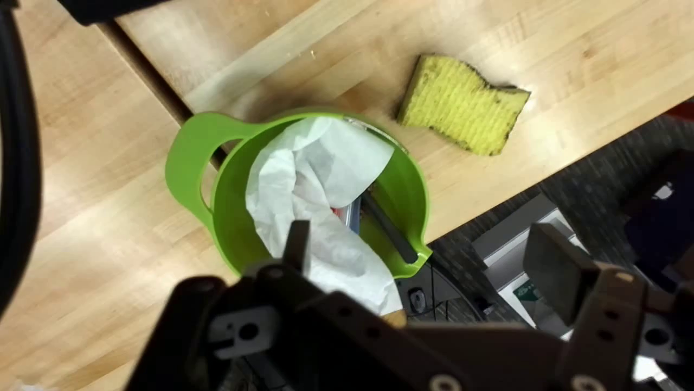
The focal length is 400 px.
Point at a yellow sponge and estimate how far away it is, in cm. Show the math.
Pixel: (466, 106)
Endpoints: (409, 83), (513, 125)
Apparent size = sqrt((513 - 409)**2 + (125 - 83)**2) = 112 px
True size ~ 11.3 cm
Distance = focal length * true size / apparent size = 400 * 11.3 / 112 = 40.4 cm
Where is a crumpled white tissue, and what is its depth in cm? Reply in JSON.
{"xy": [319, 173], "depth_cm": 35.3}
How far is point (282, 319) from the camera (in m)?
0.107
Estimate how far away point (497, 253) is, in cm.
156.4
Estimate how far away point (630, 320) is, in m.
0.090
